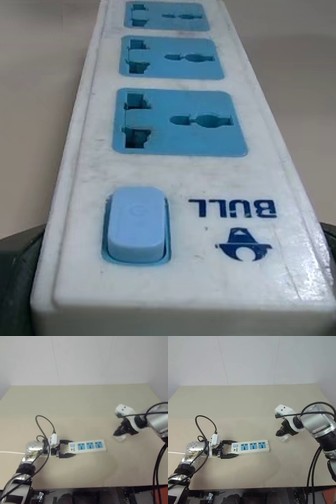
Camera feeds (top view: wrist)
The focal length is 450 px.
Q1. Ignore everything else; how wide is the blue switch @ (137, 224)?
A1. 12 mm

